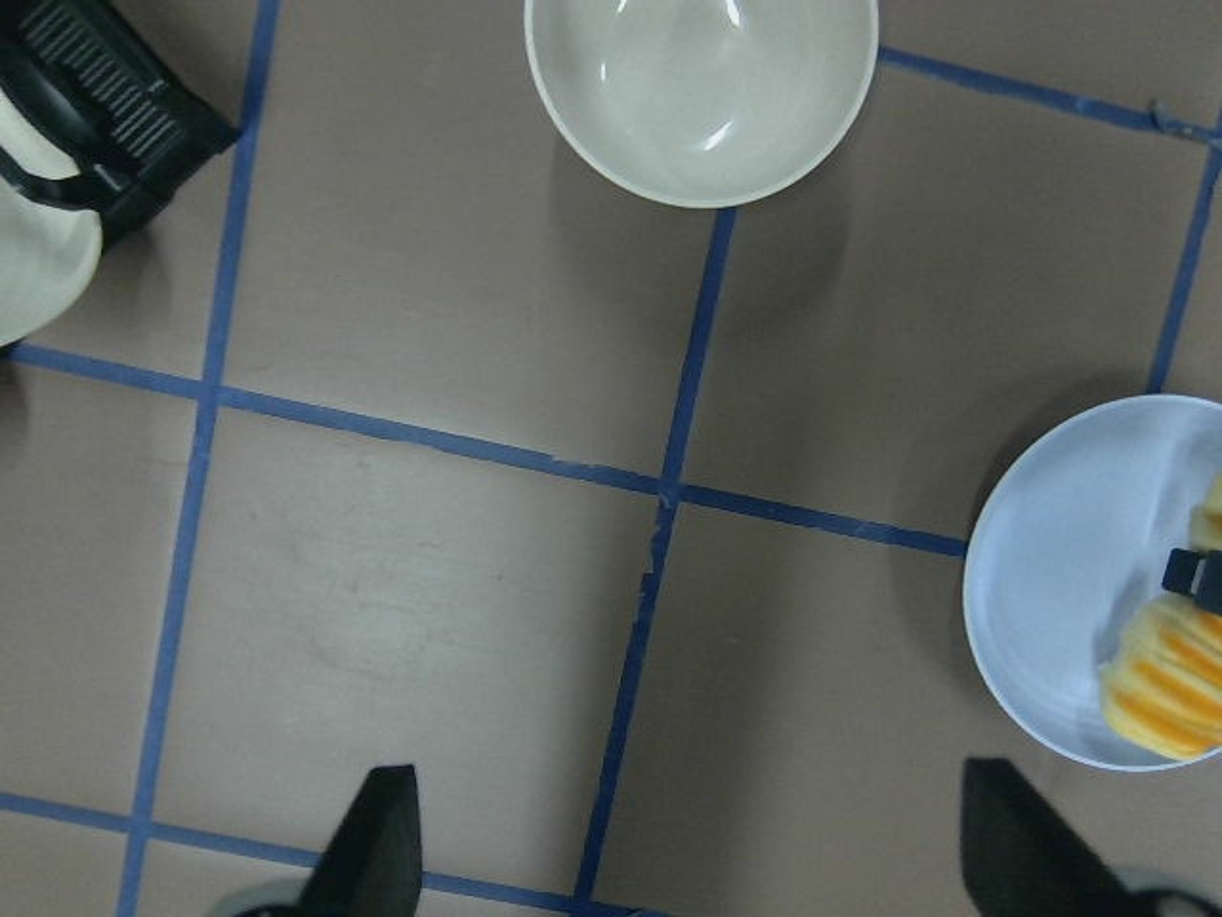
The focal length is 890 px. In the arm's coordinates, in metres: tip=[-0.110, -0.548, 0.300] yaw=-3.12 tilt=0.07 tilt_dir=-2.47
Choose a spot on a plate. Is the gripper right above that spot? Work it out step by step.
Plate: pixel (1053, 595)
Going straight down, the gripper lands at: (610, 531)
Gap right in the picture ≈ 0.240 m
Gap up in the picture ≈ -0.041 m
Picture right, in the arm's axes = (cos(yaw), sin(yaw)) = (cos(-3.12), sin(-3.12)) = (-1.000, -0.022)
Picture up, in the arm's axes = (-sin(yaw), cos(yaw)) = (0.022, -1.000)
Move = gap right × picture right + gap up × picture up = 0.240 × (-1.000, -0.022) + (-0.041) × (0.022, -1.000) = (-0.241, 0.036) m
Goal = tip + move = (-0.110, -0.548) + (-0.241, 0.036) = (-0.351, -0.512) m
Distance to move = √((-0.241)² + 0.036²) = 0.244 m
Lined up (within 0.02 m)? 0.244 ≥ 0.02, so no
